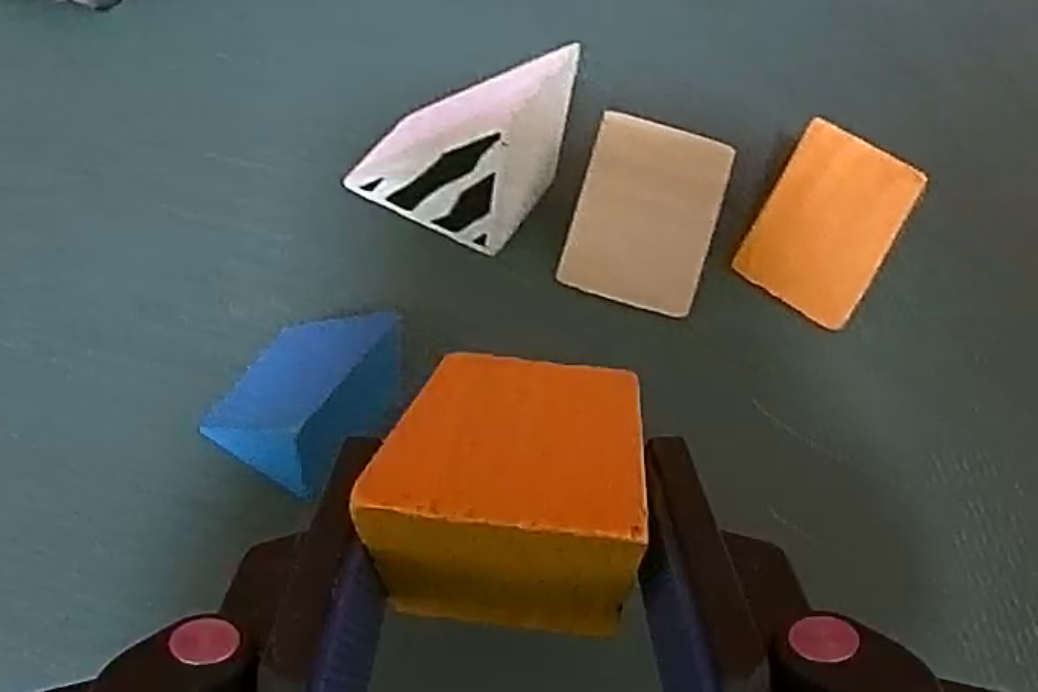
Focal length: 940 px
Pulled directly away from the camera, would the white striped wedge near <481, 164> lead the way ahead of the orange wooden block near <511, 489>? Yes
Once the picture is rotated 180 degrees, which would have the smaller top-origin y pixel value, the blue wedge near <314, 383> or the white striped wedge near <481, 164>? The blue wedge
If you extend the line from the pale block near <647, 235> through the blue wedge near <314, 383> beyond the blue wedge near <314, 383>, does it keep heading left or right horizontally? Left
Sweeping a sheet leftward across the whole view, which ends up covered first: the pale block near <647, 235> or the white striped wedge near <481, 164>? The pale block
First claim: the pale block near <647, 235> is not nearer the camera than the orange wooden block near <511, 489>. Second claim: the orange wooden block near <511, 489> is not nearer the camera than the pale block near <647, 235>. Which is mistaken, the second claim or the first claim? The second claim
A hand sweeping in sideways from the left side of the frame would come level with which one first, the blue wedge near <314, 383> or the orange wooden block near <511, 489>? The blue wedge
